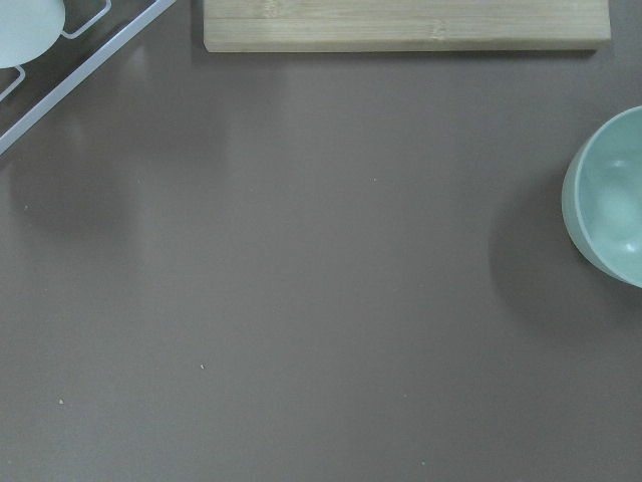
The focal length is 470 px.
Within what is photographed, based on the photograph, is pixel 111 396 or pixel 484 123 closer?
pixel 111 396

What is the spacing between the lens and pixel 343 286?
0.374 metres

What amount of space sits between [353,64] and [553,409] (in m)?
0.323

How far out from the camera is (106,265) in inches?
14.47

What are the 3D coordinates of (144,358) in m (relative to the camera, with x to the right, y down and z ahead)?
(-0.138, 0.090, 0.365)

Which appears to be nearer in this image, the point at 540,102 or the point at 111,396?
the point at 111,396

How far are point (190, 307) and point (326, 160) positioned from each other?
0.160m

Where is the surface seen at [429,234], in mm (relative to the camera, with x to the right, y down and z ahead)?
(88, -8, 379)

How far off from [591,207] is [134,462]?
417mm

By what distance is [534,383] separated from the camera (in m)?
0.376

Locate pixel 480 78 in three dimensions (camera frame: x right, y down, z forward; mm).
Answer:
(133, -137, 388)

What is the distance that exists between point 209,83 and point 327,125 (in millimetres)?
102

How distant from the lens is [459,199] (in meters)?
0.382

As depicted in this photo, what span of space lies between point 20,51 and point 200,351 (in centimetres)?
23.6

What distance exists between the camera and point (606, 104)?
39.2 cm

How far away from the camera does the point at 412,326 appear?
0.374m

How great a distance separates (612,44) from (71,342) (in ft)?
1.664

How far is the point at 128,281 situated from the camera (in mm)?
368

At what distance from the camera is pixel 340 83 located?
38.3 centimetres

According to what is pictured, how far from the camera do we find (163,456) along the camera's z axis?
1.184ft
